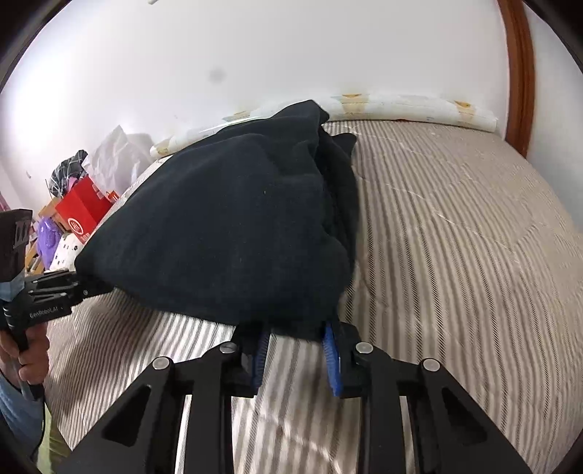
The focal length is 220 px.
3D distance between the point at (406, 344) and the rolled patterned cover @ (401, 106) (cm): 42
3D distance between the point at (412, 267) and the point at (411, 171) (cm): 15
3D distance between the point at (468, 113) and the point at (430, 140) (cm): 17
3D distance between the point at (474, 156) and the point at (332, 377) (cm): 36
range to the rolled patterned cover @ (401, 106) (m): 0.34
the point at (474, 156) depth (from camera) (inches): 9
